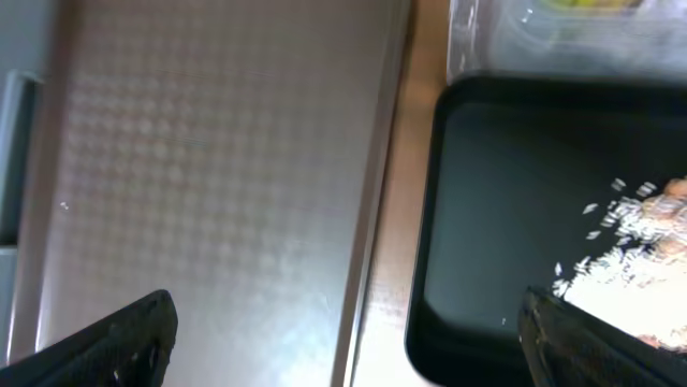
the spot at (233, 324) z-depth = 273 mm
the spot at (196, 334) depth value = 279 mm
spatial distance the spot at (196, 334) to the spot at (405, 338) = 172 mm
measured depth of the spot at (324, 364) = 258 mm
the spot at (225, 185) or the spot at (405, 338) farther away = the spot at (225, 185)
